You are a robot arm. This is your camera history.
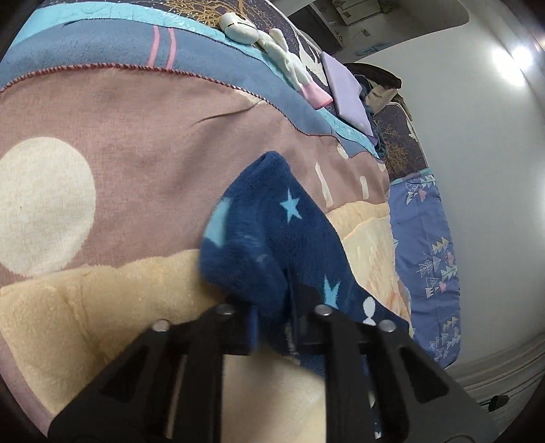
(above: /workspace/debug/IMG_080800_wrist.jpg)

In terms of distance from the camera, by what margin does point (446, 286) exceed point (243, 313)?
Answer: Roughly 84.9cm farther from the camera.
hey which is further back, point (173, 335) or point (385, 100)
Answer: Point (385, 100) is the farther one.
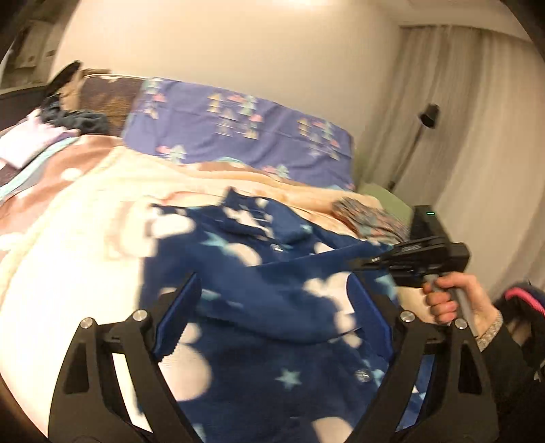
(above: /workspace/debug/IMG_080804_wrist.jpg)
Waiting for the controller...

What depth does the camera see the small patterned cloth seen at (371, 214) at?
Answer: About 54.6cm from the camera.
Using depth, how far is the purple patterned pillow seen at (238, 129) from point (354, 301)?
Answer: Somewhere around 113.2cm.
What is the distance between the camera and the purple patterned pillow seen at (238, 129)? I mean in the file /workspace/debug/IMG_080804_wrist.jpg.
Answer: Roughly 107.7cm.
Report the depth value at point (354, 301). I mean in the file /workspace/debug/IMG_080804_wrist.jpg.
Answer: 10.4cm or so.
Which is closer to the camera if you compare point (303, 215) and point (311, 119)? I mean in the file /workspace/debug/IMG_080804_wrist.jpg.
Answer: Point (303, 215), by the look of it.
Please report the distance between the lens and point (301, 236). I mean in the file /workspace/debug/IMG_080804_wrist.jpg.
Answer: The camera is 39.4cm from point (301, 236).
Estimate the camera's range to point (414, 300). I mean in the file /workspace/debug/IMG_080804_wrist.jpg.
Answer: The depth is 33.7cm.
